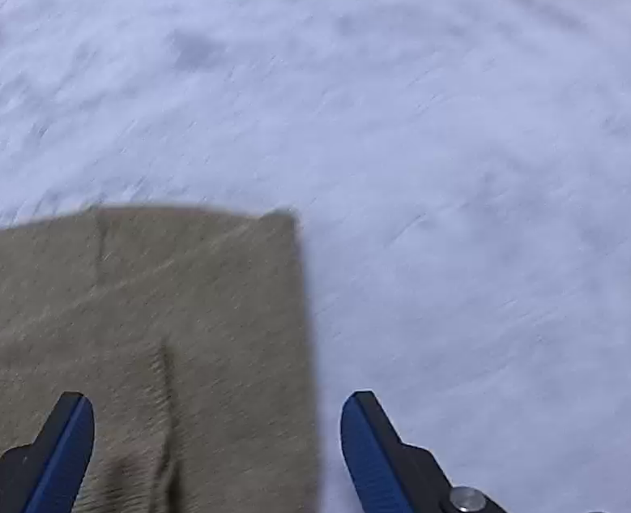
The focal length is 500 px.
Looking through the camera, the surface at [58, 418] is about 9.3 cm away.
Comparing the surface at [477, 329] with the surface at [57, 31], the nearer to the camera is the surface at [477, 329].
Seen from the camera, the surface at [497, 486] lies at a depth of 13.6 cm.
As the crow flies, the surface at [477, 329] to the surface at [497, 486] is 5.9 cm.
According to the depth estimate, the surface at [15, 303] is 18.5 cm from the camera.
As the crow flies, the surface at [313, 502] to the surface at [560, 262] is 14.0 cm.
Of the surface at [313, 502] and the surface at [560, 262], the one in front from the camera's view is the surface at [313, 502].
